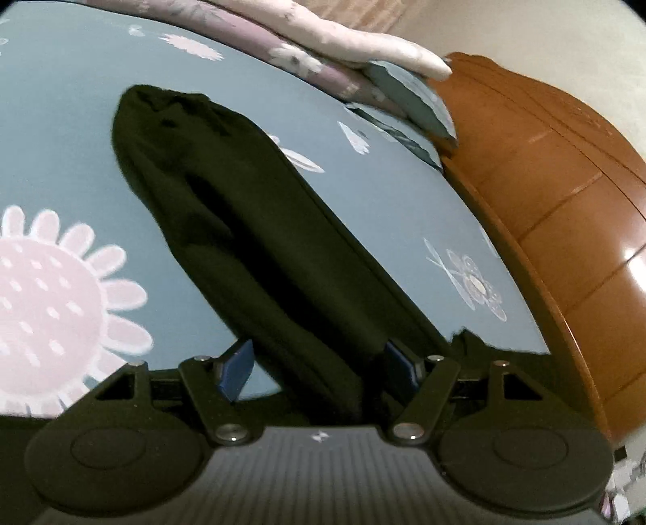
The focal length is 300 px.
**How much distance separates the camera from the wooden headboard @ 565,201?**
62.5 centimetres

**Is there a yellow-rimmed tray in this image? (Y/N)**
N

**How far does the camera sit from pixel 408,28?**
168.5 centimetres

